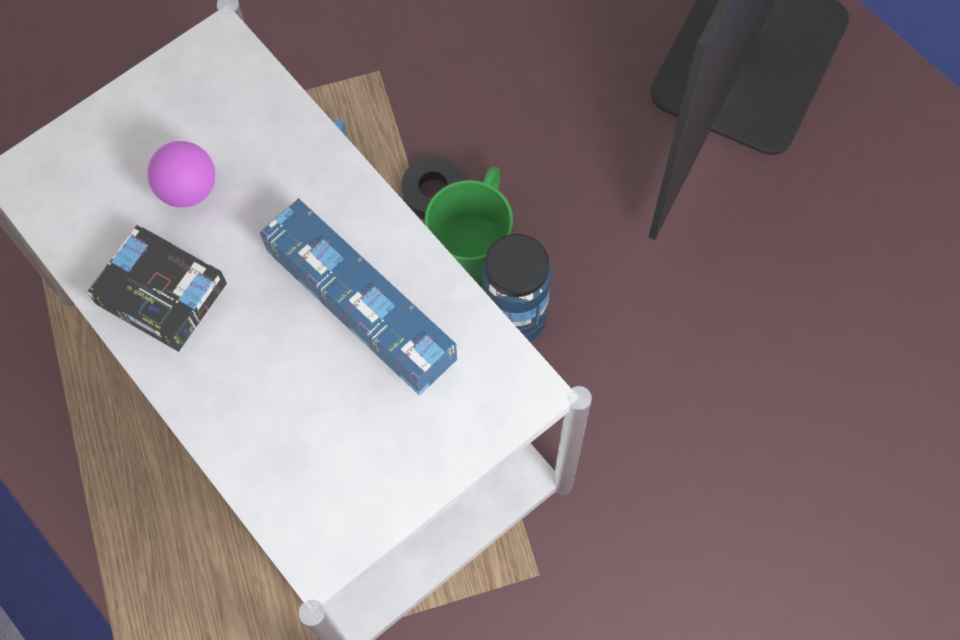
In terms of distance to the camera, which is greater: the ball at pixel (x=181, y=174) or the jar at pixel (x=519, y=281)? Farther: the jar
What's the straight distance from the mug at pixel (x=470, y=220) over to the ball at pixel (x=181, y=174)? Roughly 0.43 m.
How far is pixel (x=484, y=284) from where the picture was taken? 1.32 m or so.
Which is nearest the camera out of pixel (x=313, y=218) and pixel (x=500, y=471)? I'd say pixel (x=313, y=218).
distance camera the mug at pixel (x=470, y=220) Roughly 1.47 m from the viewpoint.
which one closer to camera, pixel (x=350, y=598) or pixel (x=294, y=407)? It's pixel (x=294, y=407).
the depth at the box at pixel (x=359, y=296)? 1.09 m, roughly.
